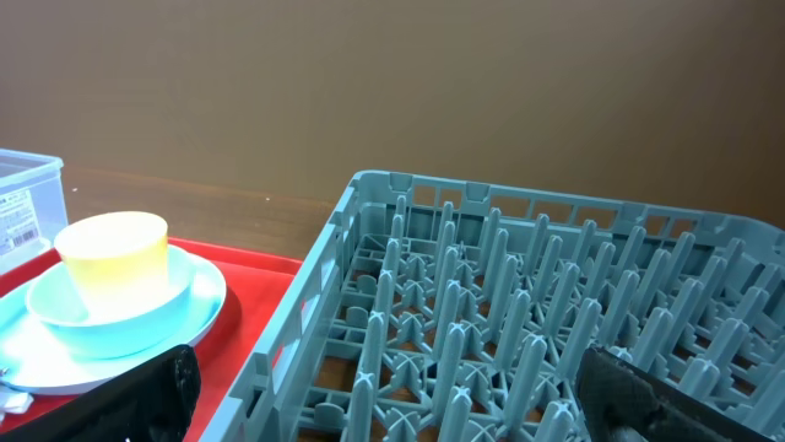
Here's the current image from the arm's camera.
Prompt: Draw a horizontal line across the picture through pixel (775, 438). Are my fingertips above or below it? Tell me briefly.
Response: In the picture, the fingertips are above pixel (775, 438).

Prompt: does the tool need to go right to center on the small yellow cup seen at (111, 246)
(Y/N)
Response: N

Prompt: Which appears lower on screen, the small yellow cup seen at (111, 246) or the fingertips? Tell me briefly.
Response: The fingertips are lower in the shot.

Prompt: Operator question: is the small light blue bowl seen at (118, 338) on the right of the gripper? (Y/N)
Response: N

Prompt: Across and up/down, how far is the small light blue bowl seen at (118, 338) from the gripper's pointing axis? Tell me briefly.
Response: Go 20.4 cm left and 13.2 cm down.

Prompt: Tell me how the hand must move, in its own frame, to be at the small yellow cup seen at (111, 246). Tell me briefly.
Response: You'd move 21.8 cm left, 7.6 cm down and 19.9 cm forward.

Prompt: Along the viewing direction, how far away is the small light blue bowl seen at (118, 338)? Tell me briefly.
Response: Estimated at 29.5 cm.

